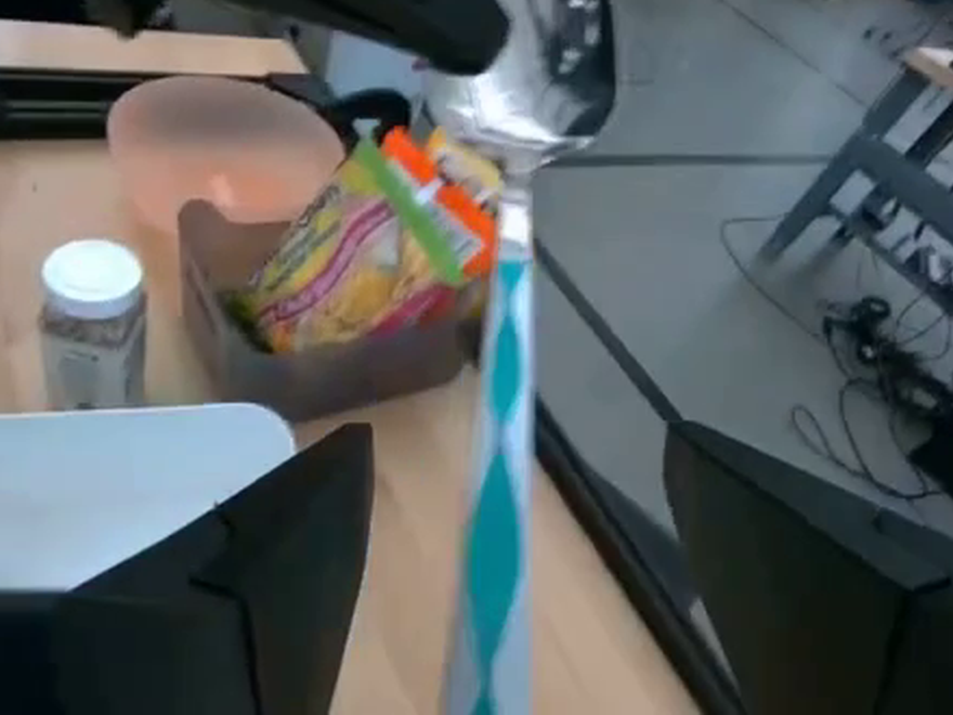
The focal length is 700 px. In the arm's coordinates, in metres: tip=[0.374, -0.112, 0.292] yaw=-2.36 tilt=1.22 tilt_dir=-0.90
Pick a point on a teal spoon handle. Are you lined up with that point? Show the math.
Teal spoon handle: at (499, 475)
Going straight down, the gripper lands at: (515, 450)
Gap right in the picture ≈ -0.002 m
Gap up in the picture ≈ -0.004 m
Picture right, in the arm's axes = (cos(yaw), sin(yaw)) = (cos(-2.36), sin(-2.36)) = (-0.710, -0.704)
Picture up, in the arm's axes = (-sin(yaw), cos(yaw)) = (0.704, -0.710)
Move = gap right × picture right + gap up × picture up = -0.002 × (-0.710, -0.704) + (-0.004) × (0.704, -0.710) = (-0.001, 0.004) m
Target = tip + move = (0.374, -0.112) + (-0.001, 0.004) = (0.373, -0.108) m
Distance to move = √((-0.001)² + 0.004²) = 0.004 m
Lined up (within 0.02 m)? 0.004 < 0.02, so yes
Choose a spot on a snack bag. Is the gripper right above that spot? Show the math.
Snack bag: at (360, 250)
Going straight down, the gripper lands at: (515, 450)
Gap right in the picture ≈ -0.016 m
Gap up in the picture ≈ 0.288 m
Picture right, in the arm's axes = (cos(yaw), sin(yaw)) = (cos(-2.36), sin(-2.36)) = (-0.710, -0.704)
Picture up, in the arm's axes = (-sin(yaw), cos(yaw)) = (0.704, -0.710)
Move = gap right × picture right + gap up × picture up = -0.016 × (-0.710, -0.704) + 0.288 × (0.704, -0.710) = (0.214, -0.193) m
Target = tip + move = (0.374, -0.112) + (0.214, -0.193) = (0.588, -0.305) m
Distance to move = √(0.214² + (-0.193)²) = 0.288 m
Lined up (within 0.02 m)? 0.288 ≥ 0.02, so no
